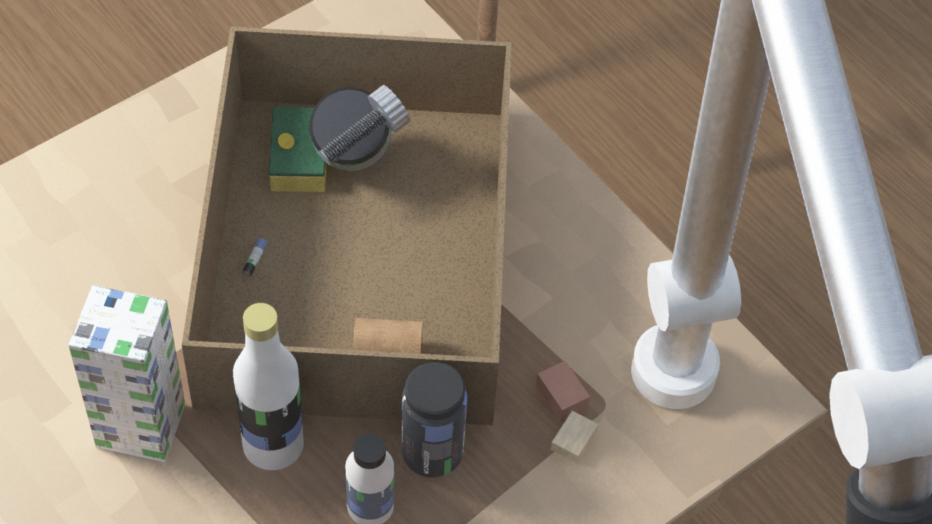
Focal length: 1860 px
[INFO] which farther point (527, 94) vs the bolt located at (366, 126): point (527, 94)
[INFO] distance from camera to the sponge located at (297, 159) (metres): 1.99
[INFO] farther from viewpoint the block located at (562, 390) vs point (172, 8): point (172, 8)
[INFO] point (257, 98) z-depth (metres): 2.07
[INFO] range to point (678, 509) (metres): 1.81
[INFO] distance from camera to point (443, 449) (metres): 1.77
